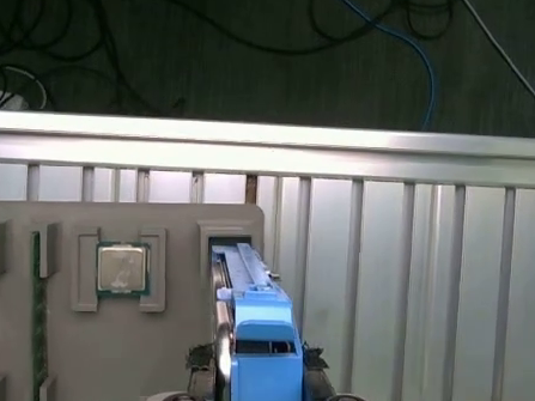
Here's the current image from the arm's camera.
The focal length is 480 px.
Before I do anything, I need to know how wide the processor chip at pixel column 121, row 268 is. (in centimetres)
3.7

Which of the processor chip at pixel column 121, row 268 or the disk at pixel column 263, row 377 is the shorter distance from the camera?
disk

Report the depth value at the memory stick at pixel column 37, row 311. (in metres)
0.322

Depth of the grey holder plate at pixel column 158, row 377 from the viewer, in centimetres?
34.4

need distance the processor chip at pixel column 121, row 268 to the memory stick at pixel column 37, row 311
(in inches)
2.5

